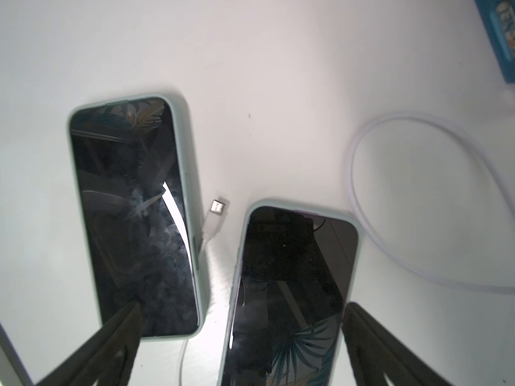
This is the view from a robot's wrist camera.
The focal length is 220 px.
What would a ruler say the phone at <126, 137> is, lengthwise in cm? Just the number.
14.7
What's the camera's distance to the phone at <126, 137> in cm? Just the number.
13.7
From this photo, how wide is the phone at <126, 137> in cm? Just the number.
7.1
